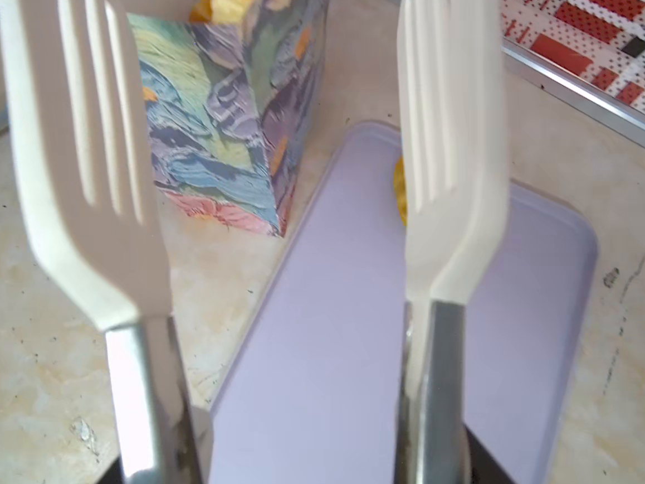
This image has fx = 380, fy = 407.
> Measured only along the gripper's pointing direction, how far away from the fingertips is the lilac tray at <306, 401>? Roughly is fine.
Roughly 16 centimeters.
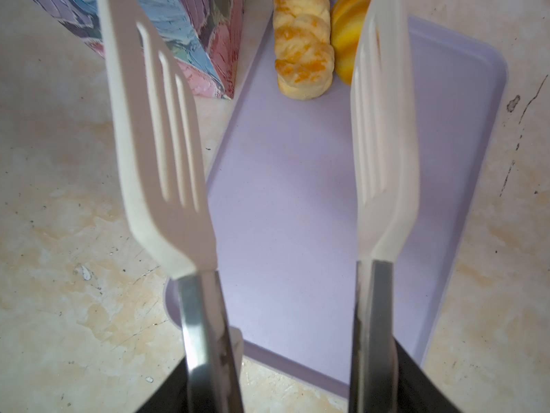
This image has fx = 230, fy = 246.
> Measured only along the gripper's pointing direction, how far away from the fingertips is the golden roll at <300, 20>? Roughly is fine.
Roughly 20 centimeters.
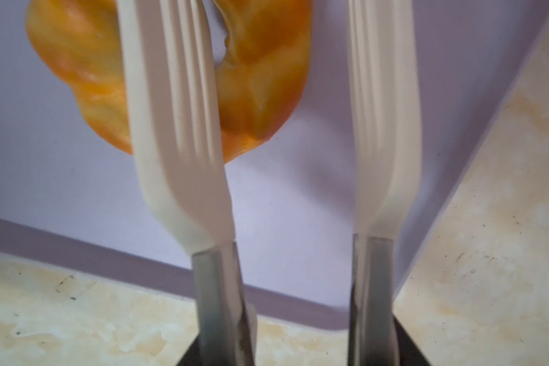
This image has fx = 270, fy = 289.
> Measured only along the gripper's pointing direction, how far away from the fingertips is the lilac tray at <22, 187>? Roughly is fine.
Roughly 5 centimeters.
